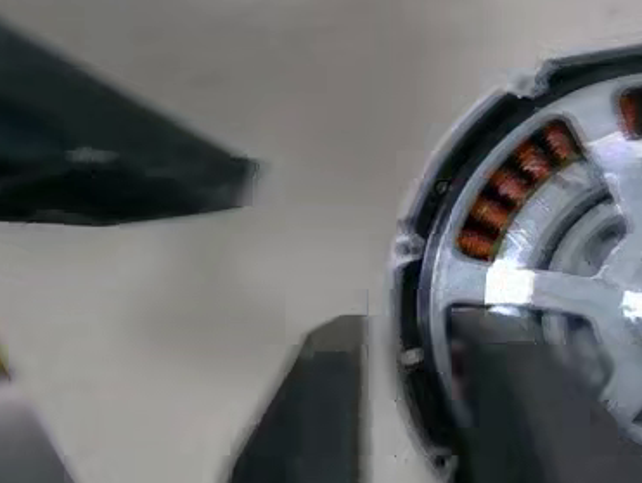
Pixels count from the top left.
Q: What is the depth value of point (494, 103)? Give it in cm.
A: 10.9 centimetres.
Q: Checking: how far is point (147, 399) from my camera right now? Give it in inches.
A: 5.4 inches, roughly.
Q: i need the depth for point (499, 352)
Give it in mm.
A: The depth is 85 millimetres.
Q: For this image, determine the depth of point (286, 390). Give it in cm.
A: Roughly 8.0 centimetres.
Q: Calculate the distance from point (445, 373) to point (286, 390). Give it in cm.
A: Somewhere around 3.3 centimetres.
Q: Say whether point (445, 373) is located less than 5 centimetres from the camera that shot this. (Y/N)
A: N.
